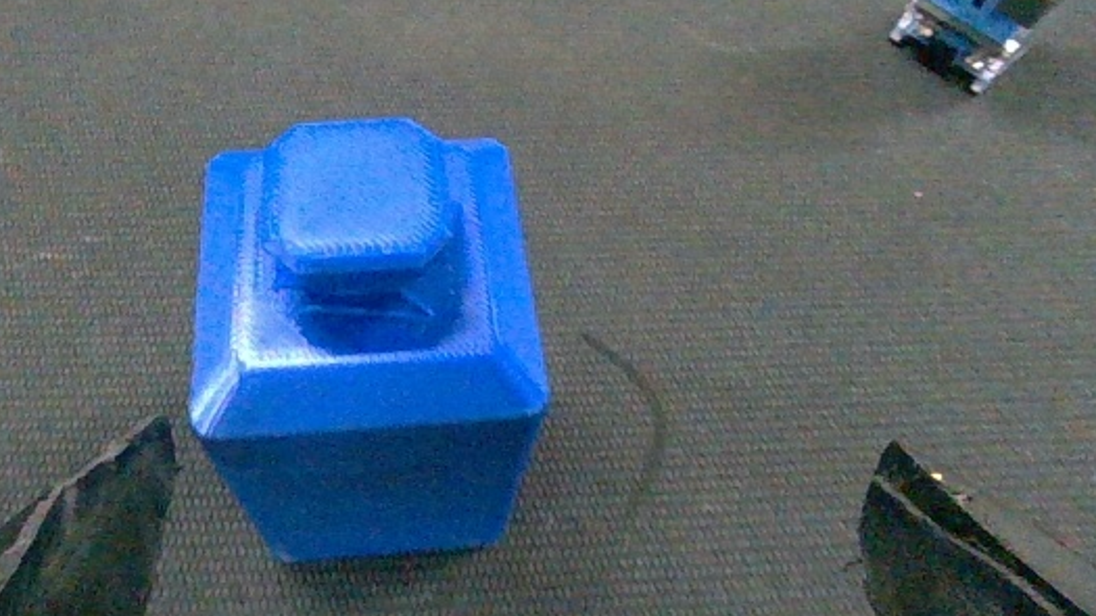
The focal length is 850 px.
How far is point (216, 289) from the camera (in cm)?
11.2
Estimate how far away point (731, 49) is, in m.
0.251
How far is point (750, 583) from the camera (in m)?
0.168
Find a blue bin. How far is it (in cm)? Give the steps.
Location: (368, 404)
Endpoints: (194, 351), (537, 324)
Size in pixels = √((537 − 194)² + (351 − 324)²) = 344 px
Physical size ≈ 4.4 cm
Depth = focal length × physical size ÷ size in pixels = 850 × 4.4 ÷ 344 = 10.9 cm
